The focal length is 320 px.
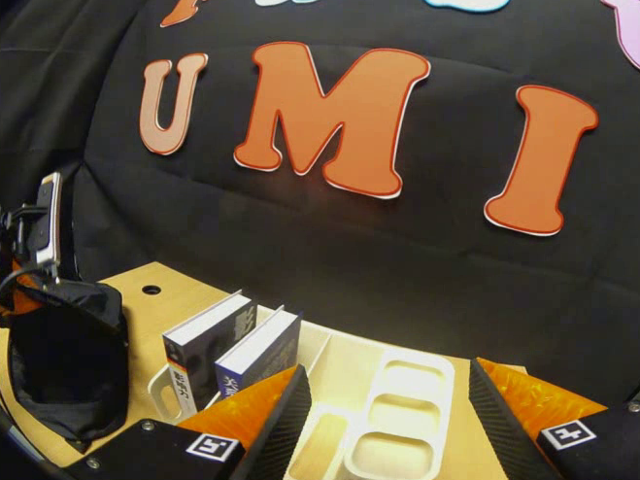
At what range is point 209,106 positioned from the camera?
25.76 inches

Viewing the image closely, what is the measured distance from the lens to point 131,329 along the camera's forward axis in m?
0.579

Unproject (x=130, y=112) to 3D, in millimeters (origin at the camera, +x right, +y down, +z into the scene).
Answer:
(-620, -433, 766)

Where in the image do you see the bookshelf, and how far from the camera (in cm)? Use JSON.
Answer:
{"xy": [393, 447], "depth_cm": 26.7}

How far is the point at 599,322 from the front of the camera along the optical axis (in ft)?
1.506

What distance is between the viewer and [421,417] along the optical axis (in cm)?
30.9

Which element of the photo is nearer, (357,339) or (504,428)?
(504,428)

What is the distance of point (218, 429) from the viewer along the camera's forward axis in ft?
0.292

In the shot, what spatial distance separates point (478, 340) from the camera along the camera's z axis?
60.0 centimetres

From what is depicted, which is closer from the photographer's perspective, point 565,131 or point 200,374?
point 200,374

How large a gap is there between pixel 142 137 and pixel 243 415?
93.2 cm

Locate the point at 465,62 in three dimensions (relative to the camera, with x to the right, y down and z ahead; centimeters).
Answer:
(24.2, -35.9, 42.1)

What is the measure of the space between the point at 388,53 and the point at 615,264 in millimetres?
662

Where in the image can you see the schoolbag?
[68, 359]

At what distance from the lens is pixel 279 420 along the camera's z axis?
0.101 metres

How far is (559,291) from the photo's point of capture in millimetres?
486

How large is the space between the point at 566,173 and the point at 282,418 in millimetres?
586

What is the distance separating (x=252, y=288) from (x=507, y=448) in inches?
29.96

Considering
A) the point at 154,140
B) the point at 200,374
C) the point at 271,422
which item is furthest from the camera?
the point at 154,140
